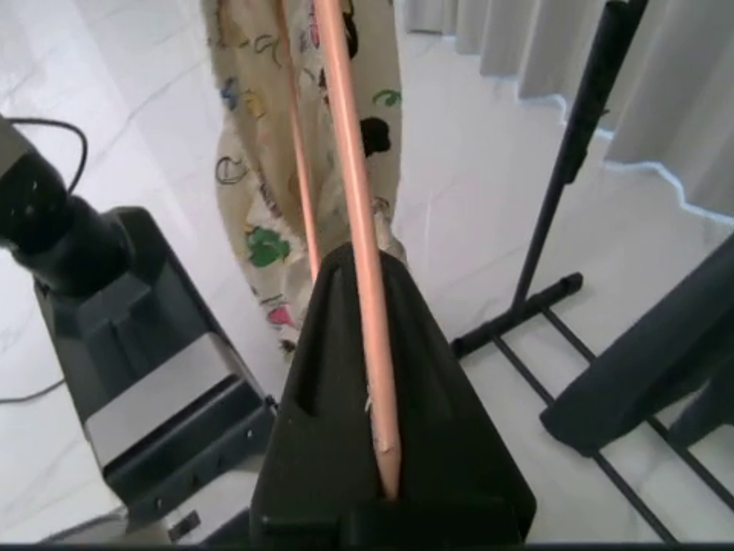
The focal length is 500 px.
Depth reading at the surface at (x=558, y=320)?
About 119 cm from the camera.
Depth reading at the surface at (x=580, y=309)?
About 121 cm from the camera.
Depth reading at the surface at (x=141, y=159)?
About 158 cm from the camera.
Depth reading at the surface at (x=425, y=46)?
About 183 cm from the camera.
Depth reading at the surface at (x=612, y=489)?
About 99 cm from the camera.
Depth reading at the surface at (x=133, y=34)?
About 200 cm from the camera.
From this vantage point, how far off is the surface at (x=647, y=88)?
The depth is 130 cm.
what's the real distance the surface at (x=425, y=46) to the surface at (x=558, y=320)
I'd say 116 cm.
